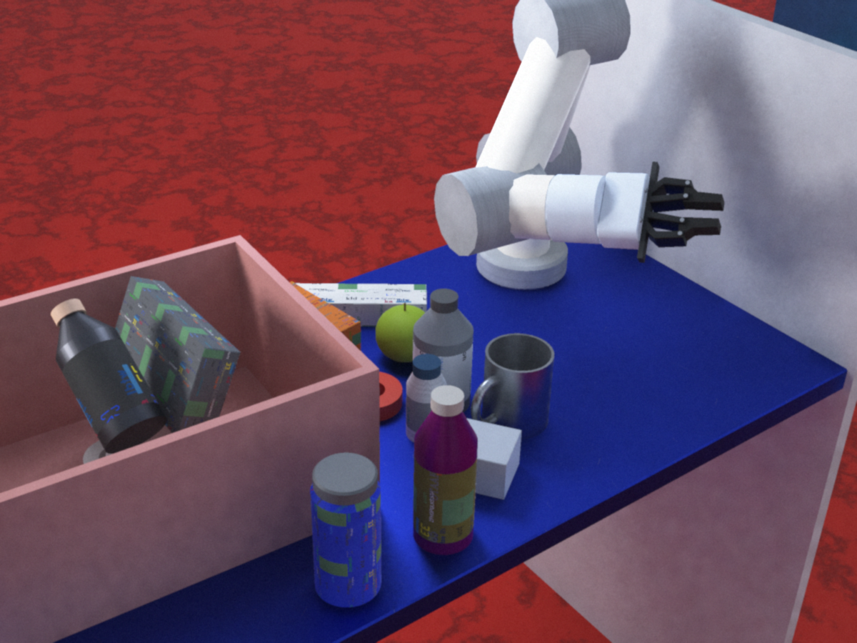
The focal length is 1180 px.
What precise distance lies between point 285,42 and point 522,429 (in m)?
3.413

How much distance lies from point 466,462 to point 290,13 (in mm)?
3911

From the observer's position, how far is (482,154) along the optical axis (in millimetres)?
1315

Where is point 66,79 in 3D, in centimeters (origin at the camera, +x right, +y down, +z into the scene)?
(-124.9, -83.5, 407.9)

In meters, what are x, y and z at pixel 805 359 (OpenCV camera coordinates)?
(0.455, 0.046, 1.424)

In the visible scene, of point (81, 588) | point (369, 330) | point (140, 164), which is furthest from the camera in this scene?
point (140, 164)

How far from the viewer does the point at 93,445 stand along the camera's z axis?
4.038 feet

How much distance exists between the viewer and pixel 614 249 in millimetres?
1642

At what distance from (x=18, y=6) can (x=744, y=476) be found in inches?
157.95

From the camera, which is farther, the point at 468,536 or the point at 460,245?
the point at 460,245

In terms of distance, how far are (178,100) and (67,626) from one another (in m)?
3.118

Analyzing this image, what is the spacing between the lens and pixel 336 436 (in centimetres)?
111.0

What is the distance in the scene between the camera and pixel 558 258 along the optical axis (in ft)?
5.076

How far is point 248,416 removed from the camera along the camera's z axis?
1.039 metres

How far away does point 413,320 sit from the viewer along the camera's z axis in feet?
4.498

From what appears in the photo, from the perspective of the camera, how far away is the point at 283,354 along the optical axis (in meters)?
1.268

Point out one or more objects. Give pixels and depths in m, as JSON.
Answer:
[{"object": "box", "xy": [176, 353], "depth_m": 1.114}, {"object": "bottle", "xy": [444, 475], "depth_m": 1.082}]

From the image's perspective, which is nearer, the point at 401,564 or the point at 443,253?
the point at 401,564
